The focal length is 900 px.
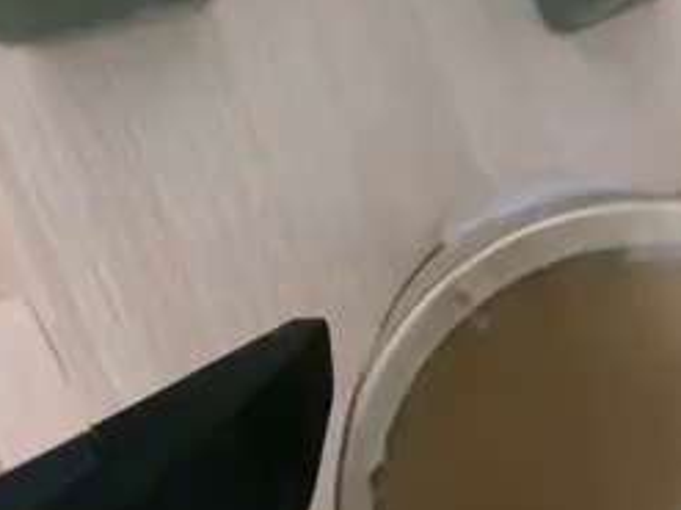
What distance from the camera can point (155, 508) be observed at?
0.073 meters

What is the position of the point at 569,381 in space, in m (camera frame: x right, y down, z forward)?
(0.022, 0.012, 0.085)

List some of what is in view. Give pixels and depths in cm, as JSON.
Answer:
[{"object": "tan jar", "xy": [632, 453], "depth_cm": 8.4}]

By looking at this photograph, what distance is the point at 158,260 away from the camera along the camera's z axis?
19.9cm

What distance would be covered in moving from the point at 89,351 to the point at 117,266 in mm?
19

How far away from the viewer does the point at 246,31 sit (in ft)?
0.630

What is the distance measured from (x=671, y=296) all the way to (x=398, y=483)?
0.105ft

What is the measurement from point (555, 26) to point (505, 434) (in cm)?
11.7

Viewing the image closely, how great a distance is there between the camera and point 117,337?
20.2 centimetres

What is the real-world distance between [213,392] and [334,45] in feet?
0.382

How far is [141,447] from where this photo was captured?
0.256 feet

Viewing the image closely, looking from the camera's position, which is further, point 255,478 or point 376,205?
point 376,205

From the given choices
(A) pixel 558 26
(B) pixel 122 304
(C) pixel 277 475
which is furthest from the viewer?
(B) pixel 122 304

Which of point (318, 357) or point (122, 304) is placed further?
point (122, 304)

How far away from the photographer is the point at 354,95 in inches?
7.50

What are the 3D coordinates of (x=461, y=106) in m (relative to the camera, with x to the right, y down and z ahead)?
(0.026, -0.032, 0.188)

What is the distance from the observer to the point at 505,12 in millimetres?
184

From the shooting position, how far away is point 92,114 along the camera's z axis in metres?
0.198
